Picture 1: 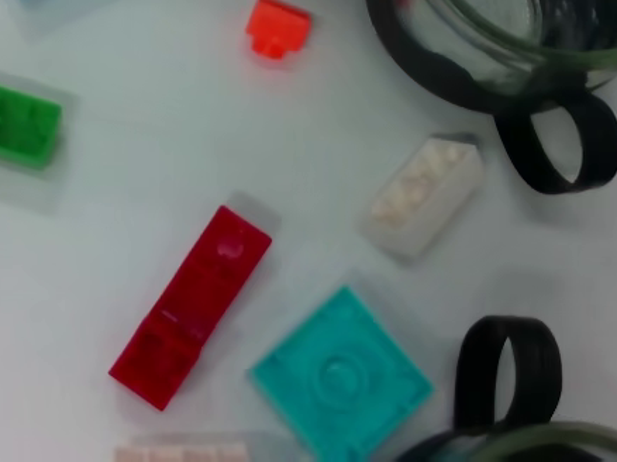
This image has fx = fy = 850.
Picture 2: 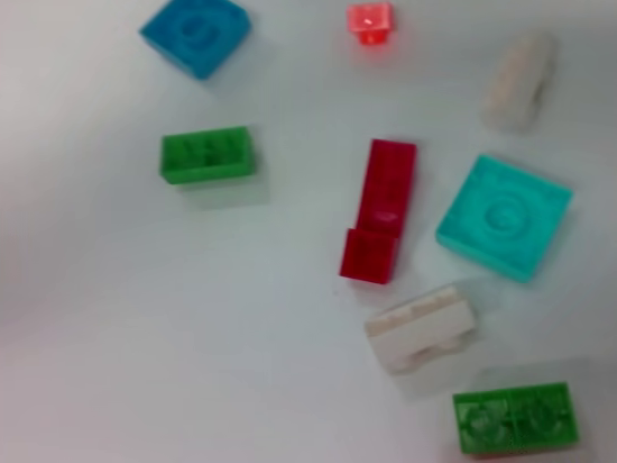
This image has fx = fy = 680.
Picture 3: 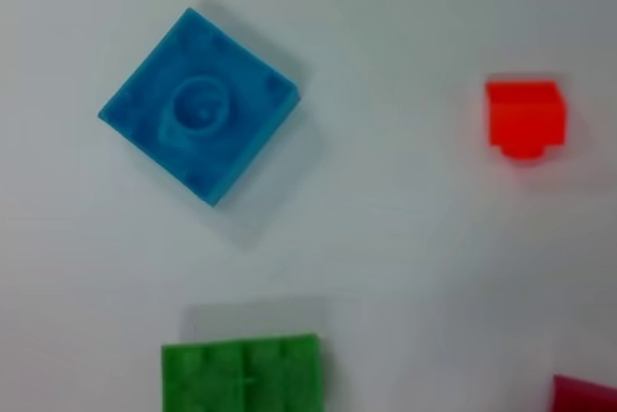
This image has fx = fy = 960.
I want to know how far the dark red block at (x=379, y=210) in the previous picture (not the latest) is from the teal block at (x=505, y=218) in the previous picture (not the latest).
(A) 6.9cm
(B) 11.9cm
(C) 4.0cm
(C) 4.0cm

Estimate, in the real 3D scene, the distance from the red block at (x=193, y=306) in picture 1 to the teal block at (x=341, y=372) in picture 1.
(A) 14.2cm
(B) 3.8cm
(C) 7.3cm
(B) 3.8cm

